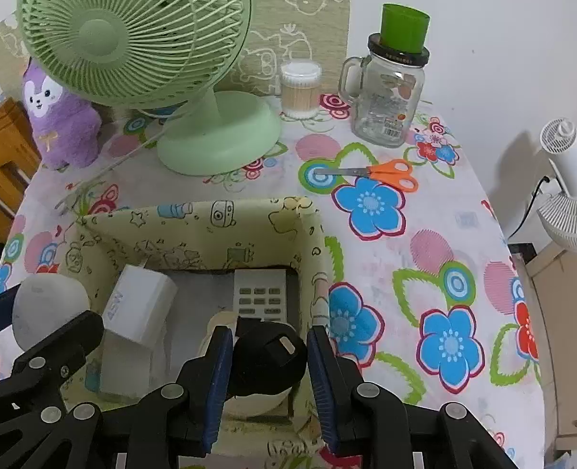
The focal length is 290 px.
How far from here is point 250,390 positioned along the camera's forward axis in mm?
114

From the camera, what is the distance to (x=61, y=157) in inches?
13.58

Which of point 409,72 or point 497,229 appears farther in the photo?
point 497,229

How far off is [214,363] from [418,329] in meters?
0.216

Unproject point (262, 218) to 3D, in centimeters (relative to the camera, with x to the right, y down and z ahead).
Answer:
(-1.7, -1.1, 20.0)

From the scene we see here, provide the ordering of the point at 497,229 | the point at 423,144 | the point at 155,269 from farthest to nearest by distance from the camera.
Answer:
the point at 423,144, the point at 497,229, the point at 155,269

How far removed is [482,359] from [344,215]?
0.210 meters

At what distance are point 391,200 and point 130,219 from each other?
26.7 cm

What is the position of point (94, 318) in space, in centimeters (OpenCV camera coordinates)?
(-8.8, 3.7, 10.9)

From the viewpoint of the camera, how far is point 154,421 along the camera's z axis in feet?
0.189

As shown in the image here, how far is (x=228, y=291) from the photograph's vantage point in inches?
10.12

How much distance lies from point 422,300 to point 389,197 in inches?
4.88

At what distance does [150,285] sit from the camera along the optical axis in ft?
0.648

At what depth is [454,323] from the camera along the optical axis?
24.5 cm

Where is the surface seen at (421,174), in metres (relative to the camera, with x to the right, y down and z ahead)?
(0.169, -0.079, 0.344)

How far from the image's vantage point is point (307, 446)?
115 mm

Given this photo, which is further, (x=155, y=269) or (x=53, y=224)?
(x=53, y=224)

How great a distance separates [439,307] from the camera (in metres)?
0.253

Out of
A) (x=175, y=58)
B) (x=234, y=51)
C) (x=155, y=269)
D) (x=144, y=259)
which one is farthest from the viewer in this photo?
(x=155, y=269)

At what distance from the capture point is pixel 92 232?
0.669ft

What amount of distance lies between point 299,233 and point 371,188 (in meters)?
0.161

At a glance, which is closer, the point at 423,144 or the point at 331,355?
the point at 331,355

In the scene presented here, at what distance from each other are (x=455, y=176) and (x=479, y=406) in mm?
282
